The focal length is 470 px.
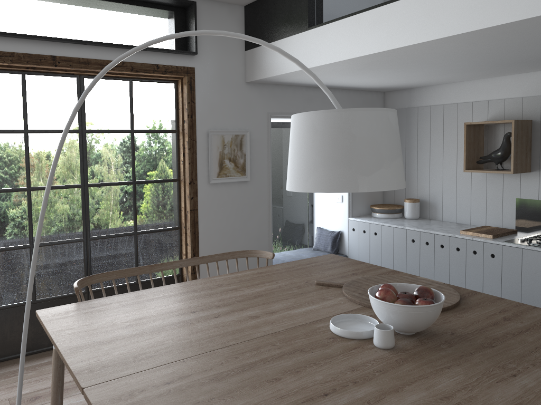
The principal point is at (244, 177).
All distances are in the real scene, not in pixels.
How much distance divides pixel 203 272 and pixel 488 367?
280 centimetres

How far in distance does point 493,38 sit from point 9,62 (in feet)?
10.2

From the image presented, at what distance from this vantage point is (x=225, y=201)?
14.0 ft

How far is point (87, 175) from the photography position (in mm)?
3732

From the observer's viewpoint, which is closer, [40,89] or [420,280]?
[420,280]

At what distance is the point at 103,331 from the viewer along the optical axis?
208 cm

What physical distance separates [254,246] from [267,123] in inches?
46.8

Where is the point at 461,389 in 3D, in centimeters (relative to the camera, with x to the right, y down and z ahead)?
(72, 70, 153)

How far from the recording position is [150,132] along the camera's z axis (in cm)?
399

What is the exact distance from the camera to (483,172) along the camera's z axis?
4120mm

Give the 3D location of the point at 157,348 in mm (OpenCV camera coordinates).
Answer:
(-346, 694, 1892)

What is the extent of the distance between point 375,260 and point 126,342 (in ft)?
11.3

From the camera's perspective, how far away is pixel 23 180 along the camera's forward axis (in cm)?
348

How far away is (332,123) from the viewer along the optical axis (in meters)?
1.61

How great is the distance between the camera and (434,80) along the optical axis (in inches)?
175

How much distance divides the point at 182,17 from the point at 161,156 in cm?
123

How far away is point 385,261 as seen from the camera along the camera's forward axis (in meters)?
4.74

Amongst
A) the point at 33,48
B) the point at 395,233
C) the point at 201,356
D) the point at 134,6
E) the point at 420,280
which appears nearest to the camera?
the point at 201,356

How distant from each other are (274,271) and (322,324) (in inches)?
36.4

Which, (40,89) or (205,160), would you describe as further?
(205,160)

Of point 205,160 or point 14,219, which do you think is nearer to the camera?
point 14,219

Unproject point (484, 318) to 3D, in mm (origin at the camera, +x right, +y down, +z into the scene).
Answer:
(1105, 649, 2140)

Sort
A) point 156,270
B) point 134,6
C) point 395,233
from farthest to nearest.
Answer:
point 395,233 → point 134,6 → point 156,270
